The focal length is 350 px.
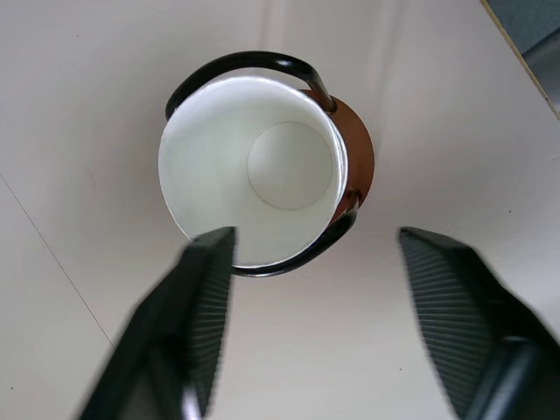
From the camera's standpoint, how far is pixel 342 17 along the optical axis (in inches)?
9.43

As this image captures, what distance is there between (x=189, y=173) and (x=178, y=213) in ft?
0.073

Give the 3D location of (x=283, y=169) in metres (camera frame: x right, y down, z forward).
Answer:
(0.002, -0.031, 0.257)

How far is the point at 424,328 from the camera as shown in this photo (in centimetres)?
9.0

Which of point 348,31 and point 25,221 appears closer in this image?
point 348,31

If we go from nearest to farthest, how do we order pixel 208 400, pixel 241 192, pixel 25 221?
1. pixel 208 400
2. pixel 241 192
3. pixel 25 221

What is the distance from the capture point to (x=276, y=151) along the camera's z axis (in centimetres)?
25.7

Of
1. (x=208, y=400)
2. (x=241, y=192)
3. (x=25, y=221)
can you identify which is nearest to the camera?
(x=208, y=400)

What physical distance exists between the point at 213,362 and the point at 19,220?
1.177ft

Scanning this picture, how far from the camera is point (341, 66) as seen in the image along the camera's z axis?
24.5 cm

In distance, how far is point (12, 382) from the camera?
1.248 ft

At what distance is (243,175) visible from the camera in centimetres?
24.9

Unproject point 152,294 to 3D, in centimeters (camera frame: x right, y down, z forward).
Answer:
(-2.7, 1.7, 7.1)

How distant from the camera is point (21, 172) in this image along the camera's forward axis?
0.330 metres

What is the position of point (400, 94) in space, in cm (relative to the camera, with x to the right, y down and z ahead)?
(8.3, -8.2, 24.0)

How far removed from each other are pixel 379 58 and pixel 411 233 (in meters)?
0.182

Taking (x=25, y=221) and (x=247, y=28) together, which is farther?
(x=25, y=221)

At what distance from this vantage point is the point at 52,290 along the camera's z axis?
1.132 ft

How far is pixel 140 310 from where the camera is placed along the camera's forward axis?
6.9 cm

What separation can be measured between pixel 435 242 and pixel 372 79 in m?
0.188

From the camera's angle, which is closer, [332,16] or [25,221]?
[332,16]

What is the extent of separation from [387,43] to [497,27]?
6.9cm
